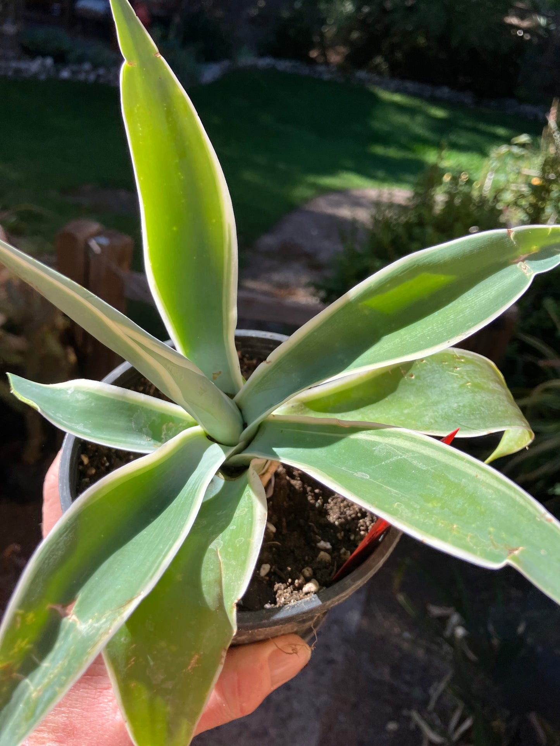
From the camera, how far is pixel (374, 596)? 139.1 cm.
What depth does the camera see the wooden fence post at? 127.9 cm.
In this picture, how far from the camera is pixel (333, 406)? 76.2 cm.
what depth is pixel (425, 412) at 72.7 cm.
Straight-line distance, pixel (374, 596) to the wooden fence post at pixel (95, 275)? 77.1 cm.
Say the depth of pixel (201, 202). 72.4 cm.
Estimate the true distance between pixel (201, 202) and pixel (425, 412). 29.9 cm.
